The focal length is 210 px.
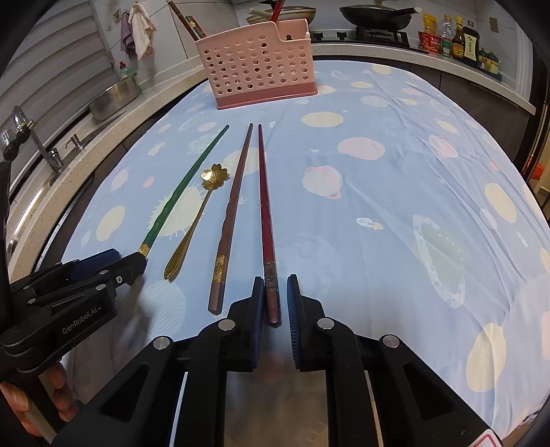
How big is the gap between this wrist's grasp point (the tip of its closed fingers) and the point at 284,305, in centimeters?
1.3

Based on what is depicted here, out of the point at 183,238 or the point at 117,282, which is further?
the point at 183,238

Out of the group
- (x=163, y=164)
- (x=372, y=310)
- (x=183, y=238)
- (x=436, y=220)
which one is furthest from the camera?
(x=163, y=164)

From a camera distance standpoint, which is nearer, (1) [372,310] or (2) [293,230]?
(1) [372,310]

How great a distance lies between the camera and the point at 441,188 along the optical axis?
0.14m

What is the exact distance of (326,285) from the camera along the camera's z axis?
121 mm

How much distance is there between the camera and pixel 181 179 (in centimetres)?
21.6

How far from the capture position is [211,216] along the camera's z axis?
0.565 ft

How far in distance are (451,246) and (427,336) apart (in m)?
0.07

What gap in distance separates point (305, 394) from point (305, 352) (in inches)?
1.79

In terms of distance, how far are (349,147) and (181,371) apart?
220mm

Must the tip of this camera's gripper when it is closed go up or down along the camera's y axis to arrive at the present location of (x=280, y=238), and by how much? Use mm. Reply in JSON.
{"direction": "up", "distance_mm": 32}

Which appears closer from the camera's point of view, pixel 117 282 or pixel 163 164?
pixel 117 282

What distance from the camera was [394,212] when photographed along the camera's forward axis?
0.461 feet

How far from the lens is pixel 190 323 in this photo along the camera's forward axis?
0.394ft

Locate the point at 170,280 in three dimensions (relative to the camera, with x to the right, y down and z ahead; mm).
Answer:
(-79, 37, 142)

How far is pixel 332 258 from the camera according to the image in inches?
5.15

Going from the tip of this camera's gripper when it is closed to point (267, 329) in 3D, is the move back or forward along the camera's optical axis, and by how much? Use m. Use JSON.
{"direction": "back", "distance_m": 0.018}

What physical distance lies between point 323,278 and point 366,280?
1.04 inches

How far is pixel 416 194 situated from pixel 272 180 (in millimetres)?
124

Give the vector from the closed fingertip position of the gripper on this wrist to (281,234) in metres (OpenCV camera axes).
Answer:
(0.002, -0.034, 0.019)

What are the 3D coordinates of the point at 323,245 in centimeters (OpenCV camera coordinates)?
(3.1, 0.9, 13.7)

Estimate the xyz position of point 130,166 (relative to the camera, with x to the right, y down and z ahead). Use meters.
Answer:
(-0.240, -0.106, 0.279)

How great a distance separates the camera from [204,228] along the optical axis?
16.5 cm

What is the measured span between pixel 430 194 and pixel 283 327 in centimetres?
15.5

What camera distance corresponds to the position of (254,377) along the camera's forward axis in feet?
0.31

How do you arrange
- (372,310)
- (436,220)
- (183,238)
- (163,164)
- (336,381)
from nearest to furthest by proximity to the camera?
(336,381), (372,310), (436,220), (183,238), (163,164)
